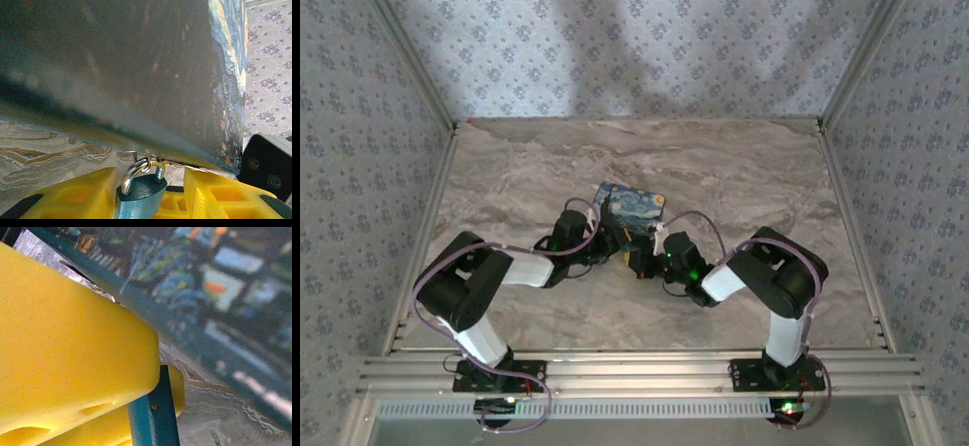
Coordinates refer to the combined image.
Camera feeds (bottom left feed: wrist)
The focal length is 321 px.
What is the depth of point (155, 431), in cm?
8.7
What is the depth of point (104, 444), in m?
0.104
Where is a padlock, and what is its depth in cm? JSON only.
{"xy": [153, 422], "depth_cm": 8.7}
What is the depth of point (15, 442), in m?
0.064
